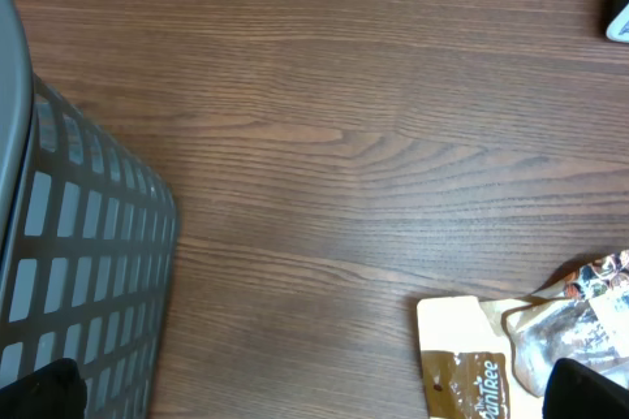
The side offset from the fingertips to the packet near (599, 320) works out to 244 mm to the right.
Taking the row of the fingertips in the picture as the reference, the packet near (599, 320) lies above it.
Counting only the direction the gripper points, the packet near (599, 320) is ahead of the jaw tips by 199 mm.
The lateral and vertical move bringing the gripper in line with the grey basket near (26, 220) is 104 mm to the left and 5 mm up.
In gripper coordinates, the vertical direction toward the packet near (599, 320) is down.
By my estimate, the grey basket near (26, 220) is 165 mm from the camera.
